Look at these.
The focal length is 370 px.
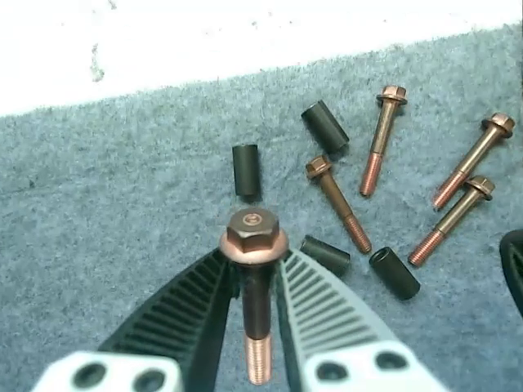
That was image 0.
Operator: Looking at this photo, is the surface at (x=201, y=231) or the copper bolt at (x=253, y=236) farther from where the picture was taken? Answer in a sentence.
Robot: My answer is the surface at (x=201, y=231).
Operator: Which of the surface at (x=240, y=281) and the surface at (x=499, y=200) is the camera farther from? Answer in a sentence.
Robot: The surface at (x=499, y=200) is the farther one.
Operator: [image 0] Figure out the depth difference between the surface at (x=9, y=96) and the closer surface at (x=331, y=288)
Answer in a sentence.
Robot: It's 0.177 metres farther away.
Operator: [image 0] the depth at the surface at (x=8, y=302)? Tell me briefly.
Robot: Looks like 0.279 metres.
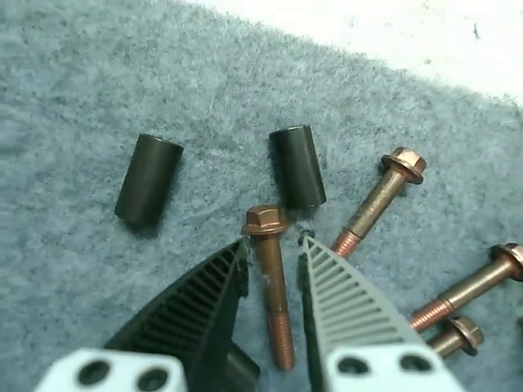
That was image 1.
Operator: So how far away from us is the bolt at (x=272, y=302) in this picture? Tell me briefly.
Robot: 0.158 metres.
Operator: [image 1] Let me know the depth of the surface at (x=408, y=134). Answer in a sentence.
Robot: The surface at (x=408, y=134) sits about 0.178 metres away.
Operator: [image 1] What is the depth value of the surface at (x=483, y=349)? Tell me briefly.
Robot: Estimated at 0.187 metres.
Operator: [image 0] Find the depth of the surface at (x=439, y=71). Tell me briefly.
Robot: 0.258 metres from the camera.
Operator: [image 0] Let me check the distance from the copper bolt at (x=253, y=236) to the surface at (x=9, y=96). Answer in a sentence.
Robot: I get 0.262 metres.
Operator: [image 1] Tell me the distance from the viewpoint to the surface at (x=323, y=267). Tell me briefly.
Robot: Depth: 0.111 metres.
